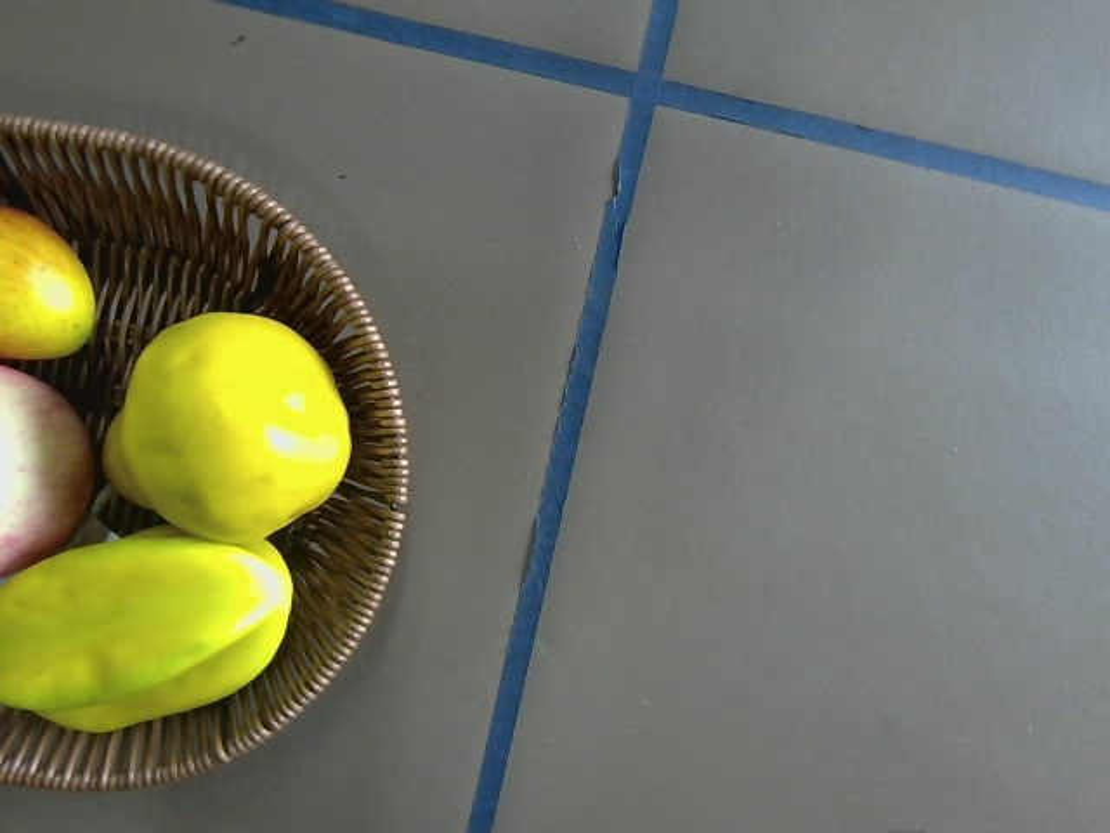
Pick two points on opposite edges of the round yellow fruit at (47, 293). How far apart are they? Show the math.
Actual span ≈ 4.6 cm
Endpoints: (47, 226), (47, 358)
Span in pixels = 358 − 226 = 132 px
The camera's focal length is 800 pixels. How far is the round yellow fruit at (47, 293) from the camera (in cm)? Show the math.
Depth = focal length × actual span ÷ span in pixels = 800 × 4.6 ÷ 132 = 27.9 cm
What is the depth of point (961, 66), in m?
0.32
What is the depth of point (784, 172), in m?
0.32
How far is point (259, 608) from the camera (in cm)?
26.9
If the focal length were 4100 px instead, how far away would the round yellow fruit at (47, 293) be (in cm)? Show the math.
Depth = focal length × actual span ÷ span in pixels = 4100 × 4.6 ÷ 132 = 142.9 cm
